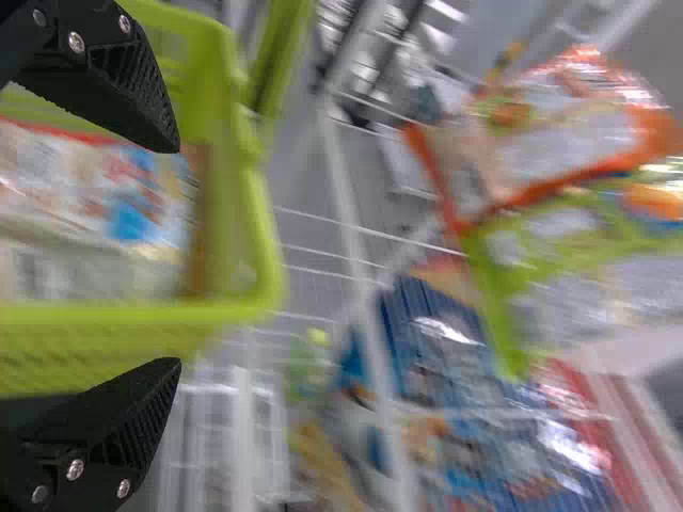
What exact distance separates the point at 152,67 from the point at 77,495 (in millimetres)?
124

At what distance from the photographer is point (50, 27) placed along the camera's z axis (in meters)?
0.097

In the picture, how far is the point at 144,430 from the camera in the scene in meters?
0.114

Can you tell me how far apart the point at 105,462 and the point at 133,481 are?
0.013 m

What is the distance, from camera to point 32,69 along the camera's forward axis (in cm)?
11.1

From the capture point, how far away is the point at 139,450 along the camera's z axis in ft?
0.365

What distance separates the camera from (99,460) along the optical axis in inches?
3.79

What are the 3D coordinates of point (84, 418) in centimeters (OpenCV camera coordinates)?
(-6.3, 4.0, 10.1)

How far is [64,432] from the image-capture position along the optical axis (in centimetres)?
9.4

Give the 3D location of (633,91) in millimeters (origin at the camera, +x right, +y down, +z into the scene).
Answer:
(276, -157, 401)

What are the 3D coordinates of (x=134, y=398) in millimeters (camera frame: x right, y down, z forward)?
(-58, 40, 115)

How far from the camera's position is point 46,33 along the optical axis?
94 millimetres

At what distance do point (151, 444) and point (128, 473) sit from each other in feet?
0.043

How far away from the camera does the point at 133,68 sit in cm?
12.9

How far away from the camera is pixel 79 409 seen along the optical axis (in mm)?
106
